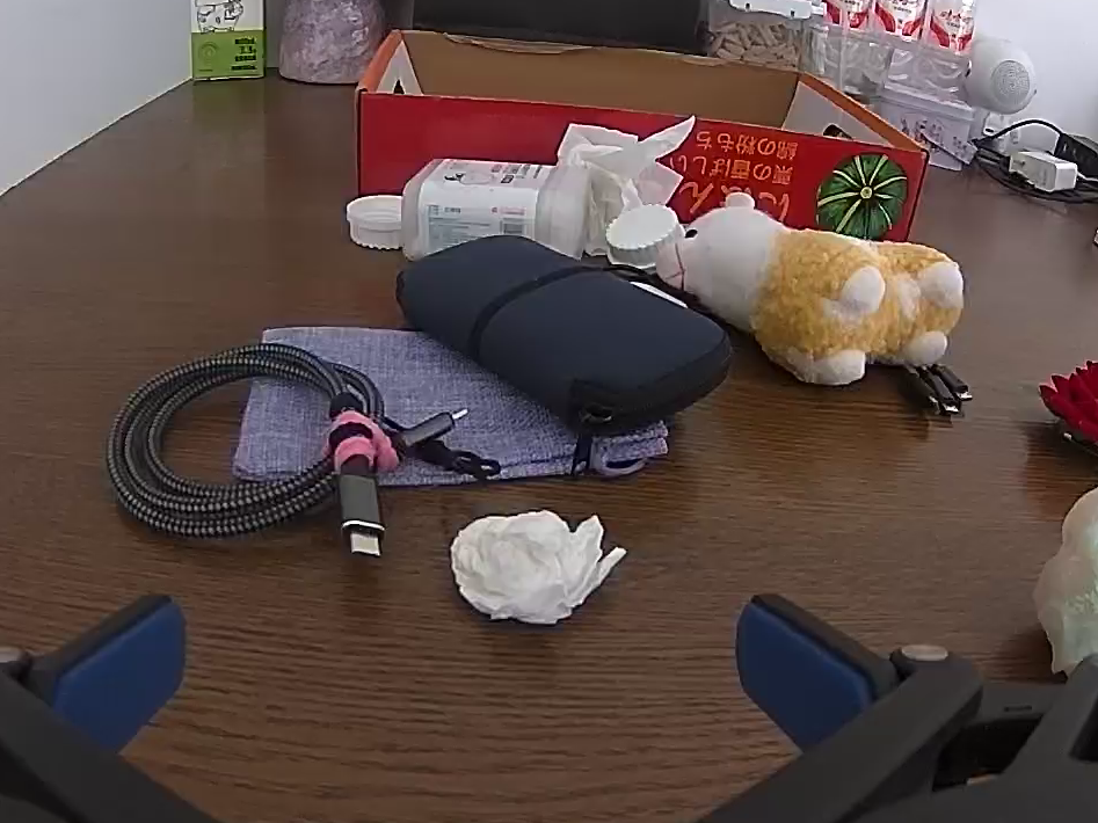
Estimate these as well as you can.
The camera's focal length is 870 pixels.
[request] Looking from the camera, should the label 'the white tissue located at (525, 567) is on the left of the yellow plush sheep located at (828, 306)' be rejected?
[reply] No.
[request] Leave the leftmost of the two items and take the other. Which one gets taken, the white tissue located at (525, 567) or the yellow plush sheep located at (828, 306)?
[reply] The yellow plush sheep.
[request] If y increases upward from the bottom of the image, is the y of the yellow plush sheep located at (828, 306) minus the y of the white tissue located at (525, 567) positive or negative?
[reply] Positive.
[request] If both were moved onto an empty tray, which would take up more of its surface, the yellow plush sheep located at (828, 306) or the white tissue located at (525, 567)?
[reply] The yellow plush sheep.
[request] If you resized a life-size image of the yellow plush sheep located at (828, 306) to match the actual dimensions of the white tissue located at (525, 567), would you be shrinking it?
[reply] Yes.
